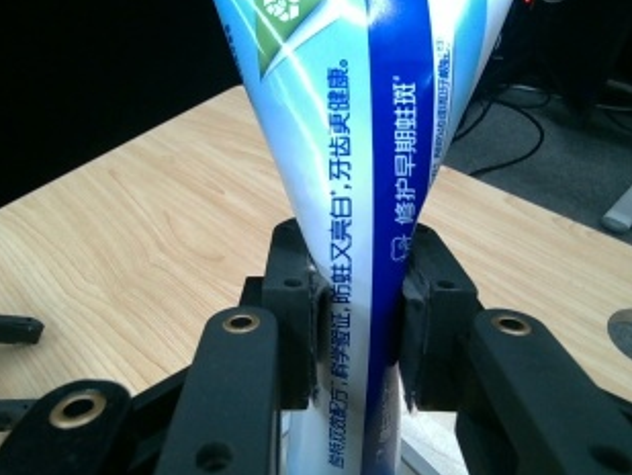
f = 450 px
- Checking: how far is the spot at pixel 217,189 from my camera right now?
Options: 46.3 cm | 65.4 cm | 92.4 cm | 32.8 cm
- 46.3 cm
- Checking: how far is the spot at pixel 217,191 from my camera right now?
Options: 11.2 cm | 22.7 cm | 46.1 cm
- 46.1 cm
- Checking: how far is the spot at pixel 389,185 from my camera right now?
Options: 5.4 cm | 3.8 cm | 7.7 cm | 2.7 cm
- 7.7 cm
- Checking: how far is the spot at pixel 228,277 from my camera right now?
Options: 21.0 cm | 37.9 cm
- 37.9 cm
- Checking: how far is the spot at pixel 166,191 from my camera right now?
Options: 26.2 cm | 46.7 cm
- 46.7 cm
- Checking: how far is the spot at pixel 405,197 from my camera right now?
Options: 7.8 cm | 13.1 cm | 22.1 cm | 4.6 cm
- 7.8 cm
